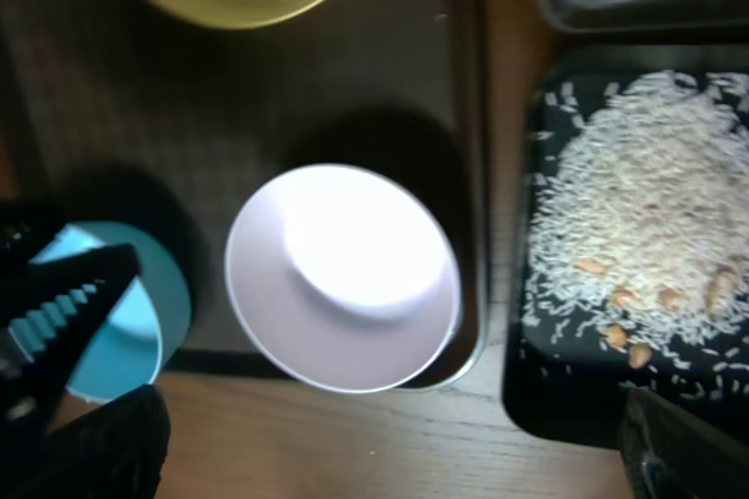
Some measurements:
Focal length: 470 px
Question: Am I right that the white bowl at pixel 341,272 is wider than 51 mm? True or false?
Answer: True.

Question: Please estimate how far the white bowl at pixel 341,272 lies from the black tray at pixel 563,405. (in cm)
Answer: 14.5 cm.

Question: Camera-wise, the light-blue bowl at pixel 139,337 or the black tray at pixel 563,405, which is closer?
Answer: The black tray.

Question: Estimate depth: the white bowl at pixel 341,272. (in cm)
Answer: 27.4 cm.

